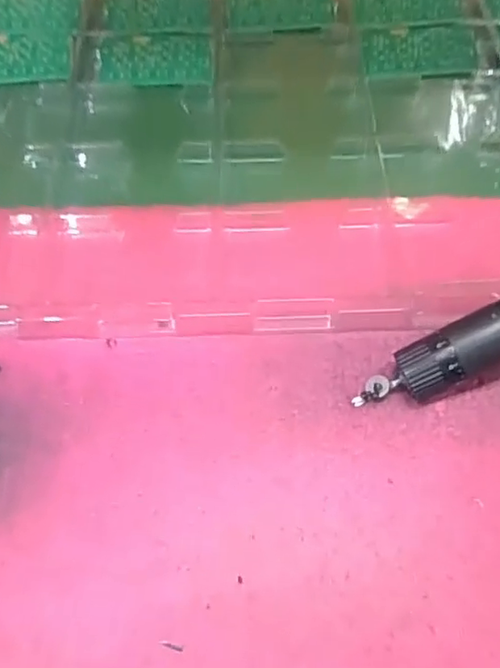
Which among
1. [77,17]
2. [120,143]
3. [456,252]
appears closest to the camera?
[456,252]

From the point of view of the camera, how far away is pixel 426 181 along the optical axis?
44.2 centimetres

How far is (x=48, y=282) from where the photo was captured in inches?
15.50

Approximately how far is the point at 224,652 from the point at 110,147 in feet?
1.186

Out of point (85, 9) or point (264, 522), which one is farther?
point (85, 9)

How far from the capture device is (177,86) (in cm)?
49.1

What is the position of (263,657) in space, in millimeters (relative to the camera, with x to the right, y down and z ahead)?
(7, 161, 283)

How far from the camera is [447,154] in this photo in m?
0.455

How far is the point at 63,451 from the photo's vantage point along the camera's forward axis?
0.334 m

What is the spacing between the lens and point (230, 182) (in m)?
0.443

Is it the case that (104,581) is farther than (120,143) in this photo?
No

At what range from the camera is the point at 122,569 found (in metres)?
0.300

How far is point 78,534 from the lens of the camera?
309 mm

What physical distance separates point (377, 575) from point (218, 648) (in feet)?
0.293

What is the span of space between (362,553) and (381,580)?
0.052 feet

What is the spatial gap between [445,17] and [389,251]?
10.59 inches

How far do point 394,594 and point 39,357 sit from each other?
24.9 cm

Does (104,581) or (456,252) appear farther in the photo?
(456,252)

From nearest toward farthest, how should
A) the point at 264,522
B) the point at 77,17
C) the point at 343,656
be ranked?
the point at 343,656, the point at 264,522, the point at 77,17

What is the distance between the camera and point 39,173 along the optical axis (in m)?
0.443

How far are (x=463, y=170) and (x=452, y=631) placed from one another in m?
0.320

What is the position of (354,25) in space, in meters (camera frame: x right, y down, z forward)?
(0.091, -0.267, 0.527)

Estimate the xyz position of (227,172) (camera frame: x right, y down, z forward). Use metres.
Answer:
(-0.017, -0.120, 0.446)
